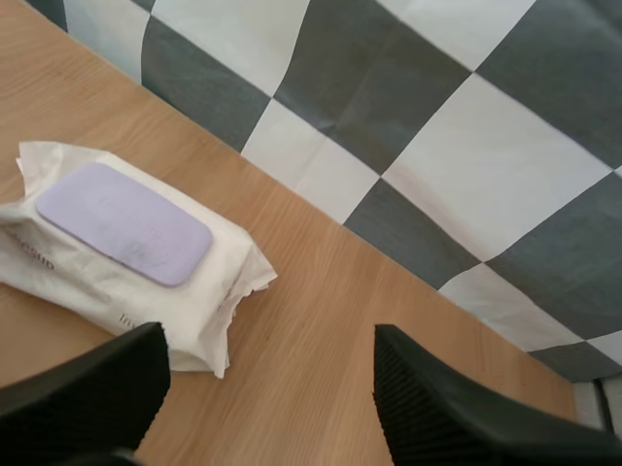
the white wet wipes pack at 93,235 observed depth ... 250 mm
